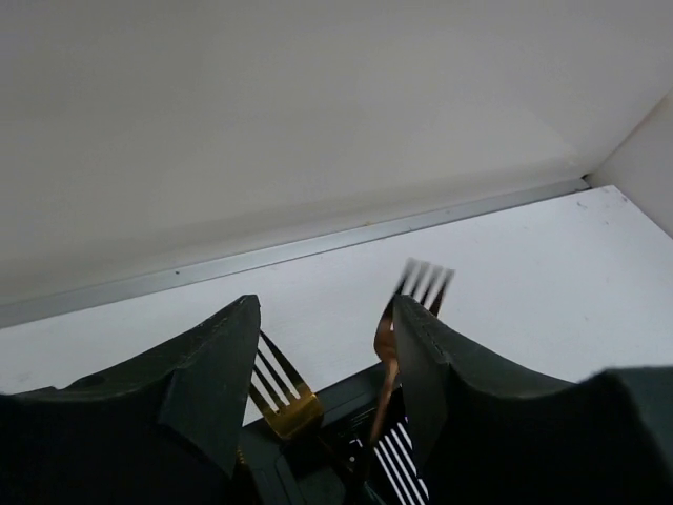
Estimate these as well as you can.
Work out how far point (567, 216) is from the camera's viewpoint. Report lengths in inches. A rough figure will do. 23 in
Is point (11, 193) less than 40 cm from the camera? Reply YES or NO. YES
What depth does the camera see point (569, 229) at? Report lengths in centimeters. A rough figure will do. 56 cm
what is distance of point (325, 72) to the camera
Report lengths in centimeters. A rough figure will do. 30 cm
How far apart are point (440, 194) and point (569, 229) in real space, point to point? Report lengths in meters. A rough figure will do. 0.19 m
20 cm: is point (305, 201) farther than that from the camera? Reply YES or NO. YES
